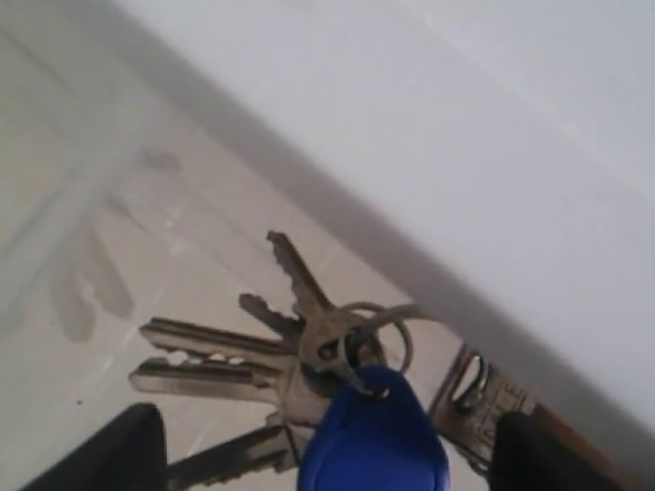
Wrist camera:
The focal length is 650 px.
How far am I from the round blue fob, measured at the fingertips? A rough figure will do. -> 0.01 m, roughly.
